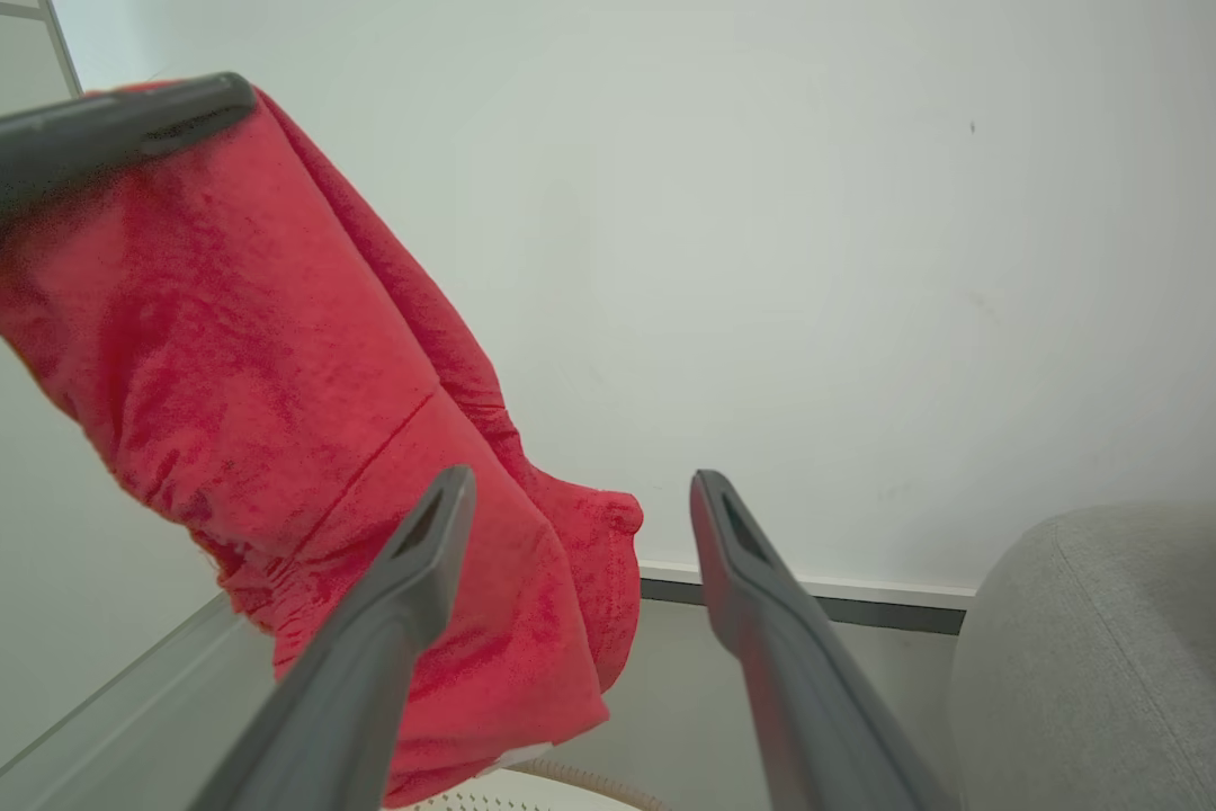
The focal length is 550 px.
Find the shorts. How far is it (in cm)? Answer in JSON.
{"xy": [297, 394], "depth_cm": 14.1}
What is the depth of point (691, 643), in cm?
77.6
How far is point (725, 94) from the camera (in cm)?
53.8
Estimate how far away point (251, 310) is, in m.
0.140
